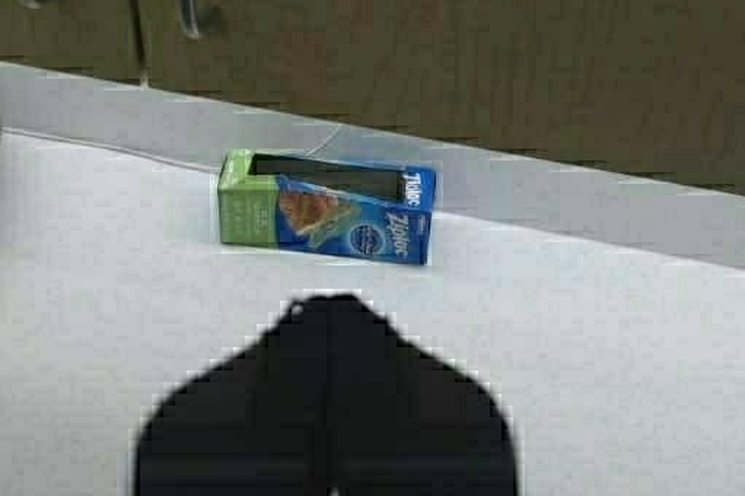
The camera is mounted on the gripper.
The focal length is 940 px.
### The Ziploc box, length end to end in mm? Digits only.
168

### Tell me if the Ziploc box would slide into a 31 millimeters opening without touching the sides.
nope

